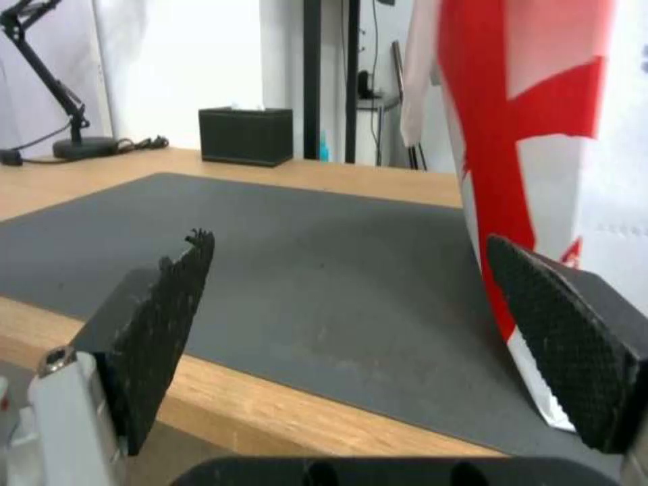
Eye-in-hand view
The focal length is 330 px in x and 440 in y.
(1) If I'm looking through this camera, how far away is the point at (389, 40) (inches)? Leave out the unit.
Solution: 110.4
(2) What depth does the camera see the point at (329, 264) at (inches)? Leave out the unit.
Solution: 14.8
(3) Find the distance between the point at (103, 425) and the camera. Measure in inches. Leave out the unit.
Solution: 2.5
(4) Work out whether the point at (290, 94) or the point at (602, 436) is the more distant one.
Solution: point at (290, 94)
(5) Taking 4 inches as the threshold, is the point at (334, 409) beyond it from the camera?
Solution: yes
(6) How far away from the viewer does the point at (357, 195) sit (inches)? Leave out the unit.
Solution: 23.4
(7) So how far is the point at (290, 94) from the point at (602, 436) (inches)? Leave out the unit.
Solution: 41.0
